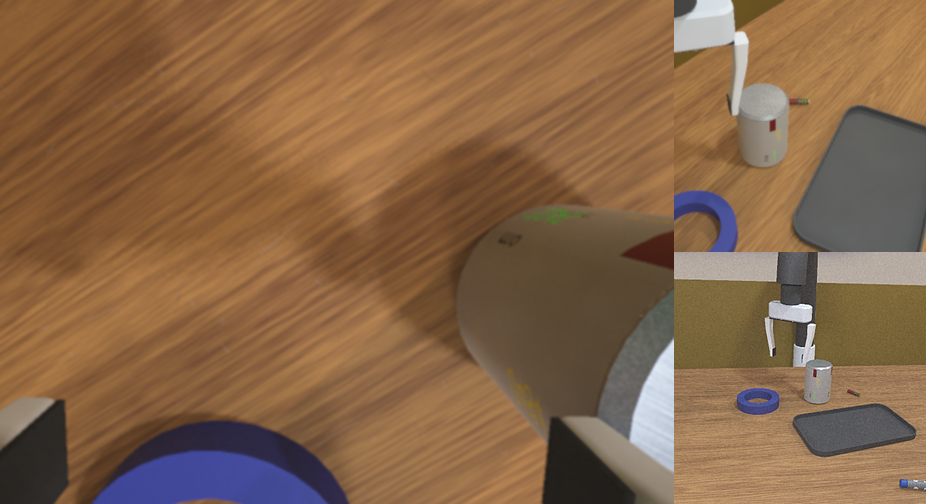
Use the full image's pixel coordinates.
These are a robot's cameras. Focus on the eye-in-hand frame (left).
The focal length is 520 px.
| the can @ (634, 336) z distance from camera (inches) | 3.9 |
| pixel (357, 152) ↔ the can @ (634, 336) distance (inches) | 4.8 |
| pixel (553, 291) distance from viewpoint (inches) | 5.2 |
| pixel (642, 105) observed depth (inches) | 7.8 |
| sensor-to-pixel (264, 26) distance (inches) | 7.5 |
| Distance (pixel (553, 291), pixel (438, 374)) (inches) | 3.5 |
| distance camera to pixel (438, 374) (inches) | 8.3 |
